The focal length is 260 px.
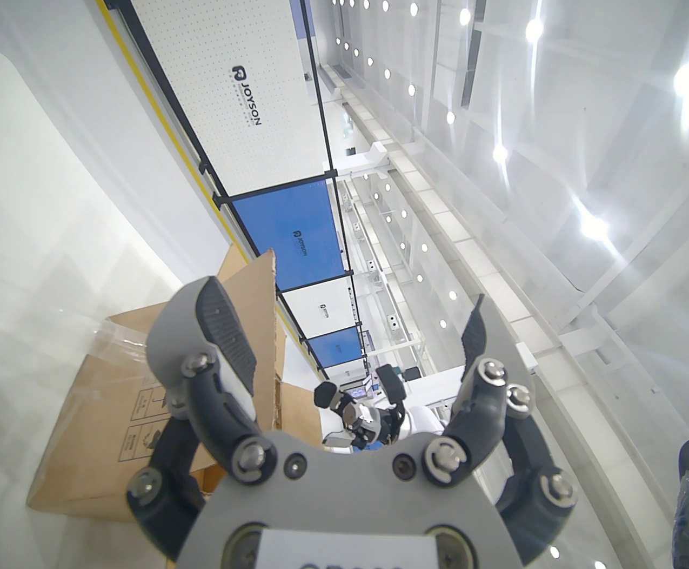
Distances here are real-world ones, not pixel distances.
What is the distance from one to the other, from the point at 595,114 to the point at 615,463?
5222mm

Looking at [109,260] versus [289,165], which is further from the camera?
[289,165]

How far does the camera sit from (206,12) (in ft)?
5.008

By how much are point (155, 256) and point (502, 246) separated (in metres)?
6.136

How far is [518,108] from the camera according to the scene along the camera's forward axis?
4.212m

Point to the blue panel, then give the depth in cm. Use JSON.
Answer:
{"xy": [291, 237], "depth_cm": 296.5}

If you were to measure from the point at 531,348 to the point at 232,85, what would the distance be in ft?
18.700

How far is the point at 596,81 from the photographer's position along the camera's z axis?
9.906ft

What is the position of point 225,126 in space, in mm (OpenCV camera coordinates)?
(-958, -1270, 2034)

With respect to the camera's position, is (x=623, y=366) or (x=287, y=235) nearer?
(x=287, y=235)

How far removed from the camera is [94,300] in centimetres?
35.1

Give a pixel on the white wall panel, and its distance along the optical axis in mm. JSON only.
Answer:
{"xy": [215, 97], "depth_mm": 1882}

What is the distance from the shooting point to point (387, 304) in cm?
740.7

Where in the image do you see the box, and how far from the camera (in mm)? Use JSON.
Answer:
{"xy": [97, 432], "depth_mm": 218}

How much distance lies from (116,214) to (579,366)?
5.984m

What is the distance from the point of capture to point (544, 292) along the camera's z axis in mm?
4702

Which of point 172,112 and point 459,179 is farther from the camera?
point 459,179

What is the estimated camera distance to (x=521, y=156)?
175.12 inches

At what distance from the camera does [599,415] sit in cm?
385.6

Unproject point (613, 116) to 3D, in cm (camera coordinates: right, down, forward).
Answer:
(358.6, -225.1, 299.4)
